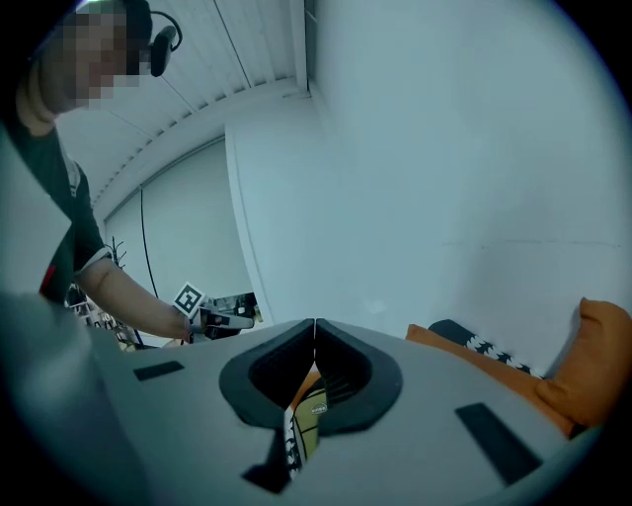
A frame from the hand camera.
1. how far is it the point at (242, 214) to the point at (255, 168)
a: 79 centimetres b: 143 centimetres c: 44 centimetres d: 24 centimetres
c
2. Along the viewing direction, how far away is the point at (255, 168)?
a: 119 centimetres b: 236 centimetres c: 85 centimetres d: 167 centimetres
a
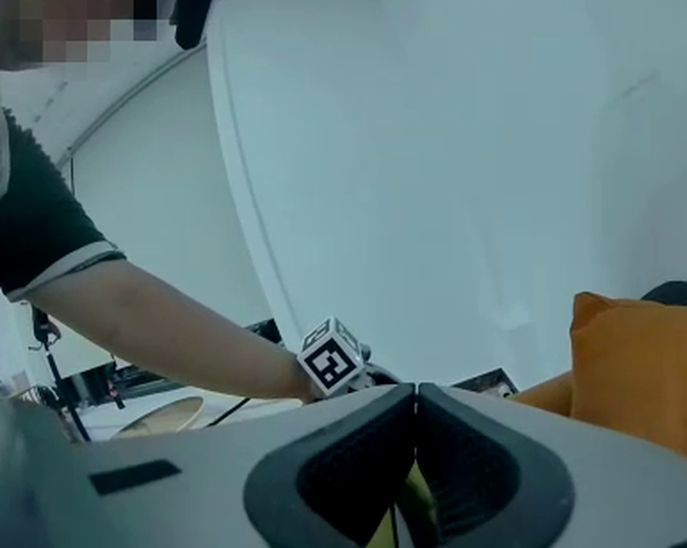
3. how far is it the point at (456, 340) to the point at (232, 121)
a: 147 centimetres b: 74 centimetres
a
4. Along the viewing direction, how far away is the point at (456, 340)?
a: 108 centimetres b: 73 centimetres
a
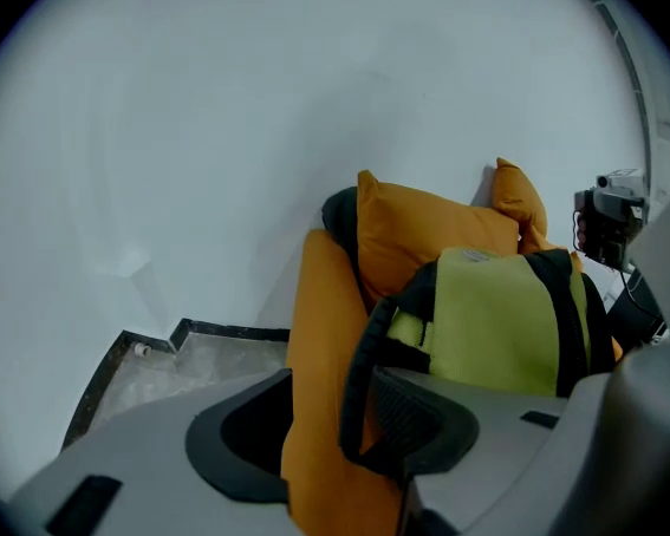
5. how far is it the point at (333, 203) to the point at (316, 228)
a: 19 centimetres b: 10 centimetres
b
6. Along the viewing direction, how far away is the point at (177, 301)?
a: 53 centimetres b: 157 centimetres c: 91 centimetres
a
